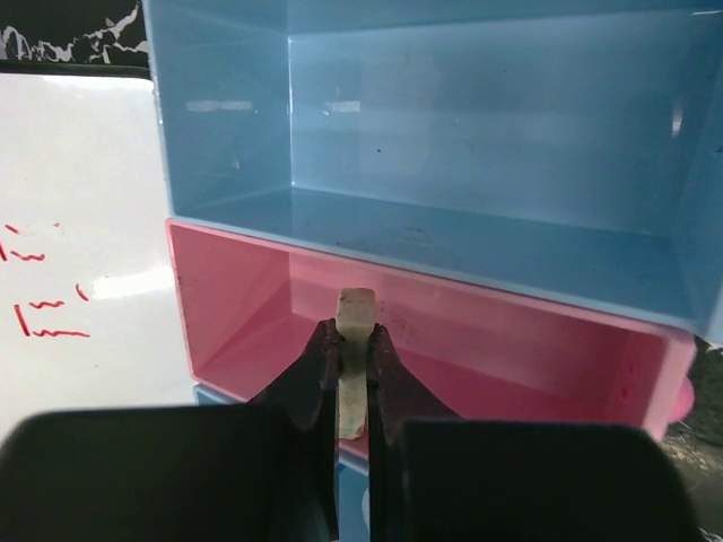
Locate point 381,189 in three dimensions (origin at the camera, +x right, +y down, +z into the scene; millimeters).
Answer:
(8, -38, 192)

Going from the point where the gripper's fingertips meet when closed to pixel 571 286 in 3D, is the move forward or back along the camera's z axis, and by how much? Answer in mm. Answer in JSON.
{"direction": "back", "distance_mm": 43}

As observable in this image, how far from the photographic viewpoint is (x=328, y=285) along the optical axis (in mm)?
225

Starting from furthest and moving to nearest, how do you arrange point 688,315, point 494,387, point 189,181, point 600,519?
point 494,387
point 189,181
point 688,315
point 600,519

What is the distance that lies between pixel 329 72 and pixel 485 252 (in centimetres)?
11.1

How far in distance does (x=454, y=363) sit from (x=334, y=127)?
0.12 m

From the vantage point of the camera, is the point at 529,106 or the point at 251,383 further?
the point at 251,383

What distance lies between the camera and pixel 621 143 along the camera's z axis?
142 millimetres

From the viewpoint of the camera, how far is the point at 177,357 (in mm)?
257

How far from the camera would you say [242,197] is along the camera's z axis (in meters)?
0.19

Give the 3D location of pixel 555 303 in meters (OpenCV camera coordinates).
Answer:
(0.045, 0.007, 0.103)

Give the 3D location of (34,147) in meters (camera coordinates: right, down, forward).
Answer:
(-0.158, -0.061, 0.209)

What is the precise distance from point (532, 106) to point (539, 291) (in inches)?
3.16

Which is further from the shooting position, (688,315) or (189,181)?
(189,181)

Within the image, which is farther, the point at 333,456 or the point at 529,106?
the point at 529,106

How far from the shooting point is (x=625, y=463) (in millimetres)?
32

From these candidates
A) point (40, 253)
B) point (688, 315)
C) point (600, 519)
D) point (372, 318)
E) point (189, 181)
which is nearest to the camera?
point (600, 519)

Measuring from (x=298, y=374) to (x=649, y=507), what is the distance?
0.247 ft

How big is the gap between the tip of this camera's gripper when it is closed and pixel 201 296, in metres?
0.08

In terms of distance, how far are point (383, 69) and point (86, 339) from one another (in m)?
0.21

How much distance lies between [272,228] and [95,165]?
127 mm

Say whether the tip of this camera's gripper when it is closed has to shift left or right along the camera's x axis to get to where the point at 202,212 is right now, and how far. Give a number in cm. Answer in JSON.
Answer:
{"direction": "left", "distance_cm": 5.8}

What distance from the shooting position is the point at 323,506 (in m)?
0.08

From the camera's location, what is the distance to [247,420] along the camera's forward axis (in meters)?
0.04

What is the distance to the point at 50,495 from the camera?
0.03m

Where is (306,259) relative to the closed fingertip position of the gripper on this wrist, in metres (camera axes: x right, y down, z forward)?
(-0.027, -0.028, 0.078)

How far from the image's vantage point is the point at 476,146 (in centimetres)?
16.6
